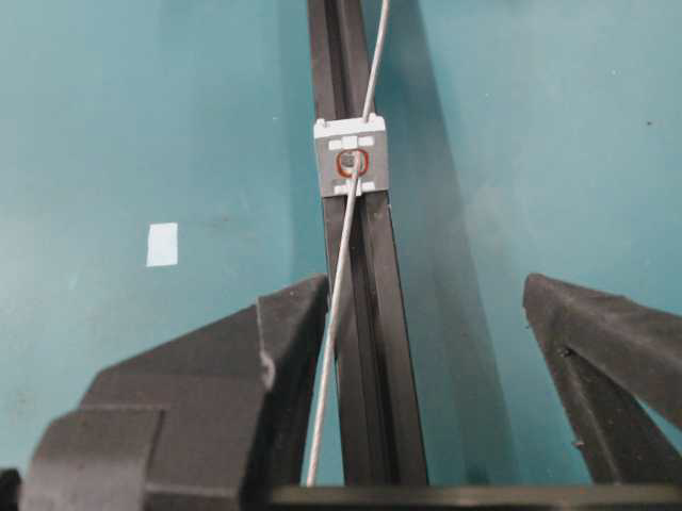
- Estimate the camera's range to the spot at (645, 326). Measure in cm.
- That's 11.1 cm.
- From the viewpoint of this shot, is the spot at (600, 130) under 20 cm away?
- no
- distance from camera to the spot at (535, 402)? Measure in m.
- The camera is 0.205 m from the spot at (535, 402).
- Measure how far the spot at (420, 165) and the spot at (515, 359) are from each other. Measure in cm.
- Approximately 8.1 cm.
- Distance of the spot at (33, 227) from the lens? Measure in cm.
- Roughly 25.4 cm from the viewpoint.
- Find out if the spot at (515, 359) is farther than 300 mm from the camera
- no
